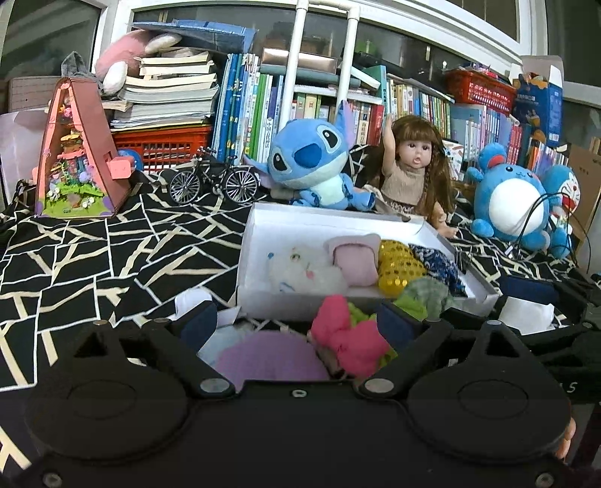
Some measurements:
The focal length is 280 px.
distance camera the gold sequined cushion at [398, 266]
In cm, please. 30.9 cm
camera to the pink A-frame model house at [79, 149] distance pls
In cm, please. 35.5 cm
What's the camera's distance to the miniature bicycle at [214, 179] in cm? 52.5 cm
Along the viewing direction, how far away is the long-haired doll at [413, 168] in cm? 52.0 cm
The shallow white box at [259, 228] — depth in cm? 43.2 cm
